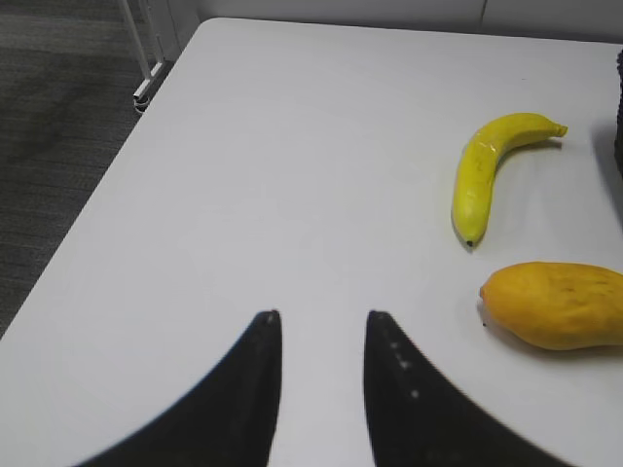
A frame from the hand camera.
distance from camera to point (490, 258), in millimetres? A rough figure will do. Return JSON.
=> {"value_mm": 379}
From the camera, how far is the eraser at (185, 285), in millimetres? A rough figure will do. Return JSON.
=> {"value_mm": null}
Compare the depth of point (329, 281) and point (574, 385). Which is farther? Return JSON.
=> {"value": "point (329, 281)"}
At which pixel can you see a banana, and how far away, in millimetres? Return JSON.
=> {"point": [491, 169], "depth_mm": 402}
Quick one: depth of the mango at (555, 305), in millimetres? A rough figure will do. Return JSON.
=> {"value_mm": 299}
